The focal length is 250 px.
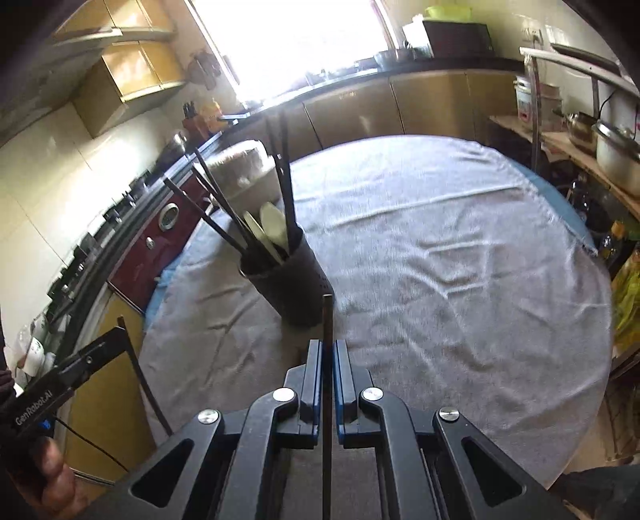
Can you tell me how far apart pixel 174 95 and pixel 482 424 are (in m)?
2.141

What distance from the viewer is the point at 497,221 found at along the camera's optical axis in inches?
11.42

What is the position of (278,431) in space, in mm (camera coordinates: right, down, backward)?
(-14, 47, -66)

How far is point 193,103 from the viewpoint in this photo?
3.819 ft

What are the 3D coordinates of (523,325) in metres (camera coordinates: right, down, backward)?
(0.212, 0.046, -0.196)

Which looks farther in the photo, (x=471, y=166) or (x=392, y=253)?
(x=471, y=166)

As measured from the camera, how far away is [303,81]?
46.61 inches

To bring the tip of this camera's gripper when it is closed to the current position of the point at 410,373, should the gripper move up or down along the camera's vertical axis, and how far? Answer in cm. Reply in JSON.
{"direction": "down", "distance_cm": 5.3}

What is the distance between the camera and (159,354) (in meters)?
0.369

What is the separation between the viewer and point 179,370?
0.328m

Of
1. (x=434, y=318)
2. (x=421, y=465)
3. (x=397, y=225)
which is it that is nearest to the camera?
(x=421, y=465)

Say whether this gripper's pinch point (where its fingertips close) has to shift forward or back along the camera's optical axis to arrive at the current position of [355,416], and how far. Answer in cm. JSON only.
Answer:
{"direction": "back", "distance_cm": 5.6}

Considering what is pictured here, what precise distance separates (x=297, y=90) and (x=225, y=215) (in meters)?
1.204

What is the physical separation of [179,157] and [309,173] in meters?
1.141

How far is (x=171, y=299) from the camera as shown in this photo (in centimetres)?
46.2

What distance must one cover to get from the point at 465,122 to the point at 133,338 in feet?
5.266

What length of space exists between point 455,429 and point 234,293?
386mm

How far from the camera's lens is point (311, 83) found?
44.70 inches

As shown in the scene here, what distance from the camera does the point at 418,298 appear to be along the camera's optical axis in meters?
0.269

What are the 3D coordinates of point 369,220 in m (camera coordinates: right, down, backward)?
(0.074, -0.100, -0.387)

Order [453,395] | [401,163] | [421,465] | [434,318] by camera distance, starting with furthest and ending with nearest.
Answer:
[401,163]
[434,318]
[453,395]
[421,465]

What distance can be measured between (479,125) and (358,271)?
128.3cm

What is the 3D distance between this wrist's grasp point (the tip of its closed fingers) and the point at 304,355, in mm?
156

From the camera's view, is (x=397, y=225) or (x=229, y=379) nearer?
(x=229, y=379)

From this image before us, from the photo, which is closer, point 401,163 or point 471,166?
point 471,166

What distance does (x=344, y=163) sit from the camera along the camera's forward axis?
1.856 feet

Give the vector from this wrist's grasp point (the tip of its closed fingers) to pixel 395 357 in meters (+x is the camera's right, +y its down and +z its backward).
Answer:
(0.072, 0.041, -0.108)
